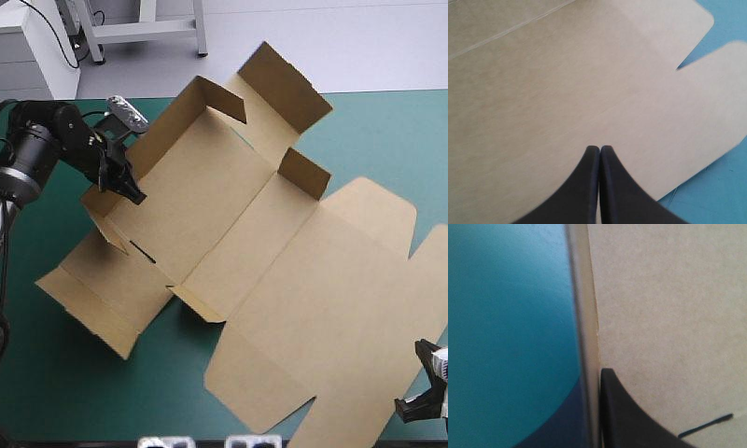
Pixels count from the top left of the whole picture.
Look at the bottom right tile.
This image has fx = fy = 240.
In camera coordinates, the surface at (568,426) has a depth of 0.07 m.
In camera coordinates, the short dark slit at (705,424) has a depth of 0.27 m.
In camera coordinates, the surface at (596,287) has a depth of 0.28 m.
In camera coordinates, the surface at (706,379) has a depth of 0.26 m.
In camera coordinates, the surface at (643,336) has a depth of 0.27 m.
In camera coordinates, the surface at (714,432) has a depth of 0.26 m.
